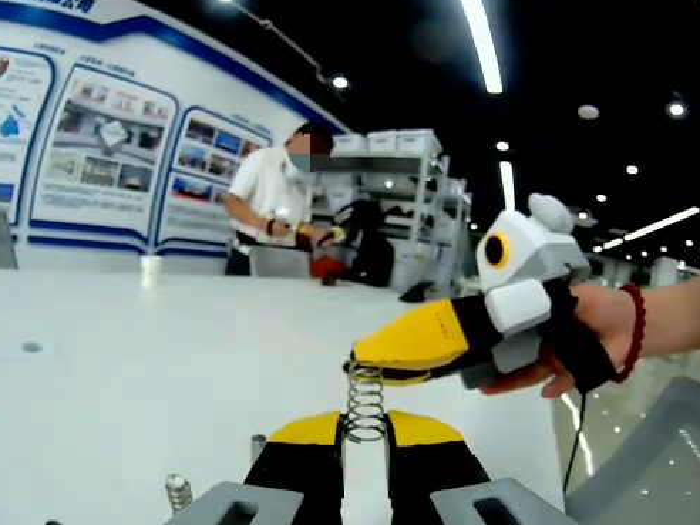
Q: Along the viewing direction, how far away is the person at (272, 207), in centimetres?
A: 151.3 centimetres.
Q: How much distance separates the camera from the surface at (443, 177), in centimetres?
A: 271.4 centimetres.
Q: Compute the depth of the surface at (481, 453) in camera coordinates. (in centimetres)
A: 26.7 centimetres.
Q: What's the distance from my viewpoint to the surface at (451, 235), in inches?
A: 138.1 inches.
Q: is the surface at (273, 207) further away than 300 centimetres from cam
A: No.
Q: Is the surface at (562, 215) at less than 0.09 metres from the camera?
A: No.
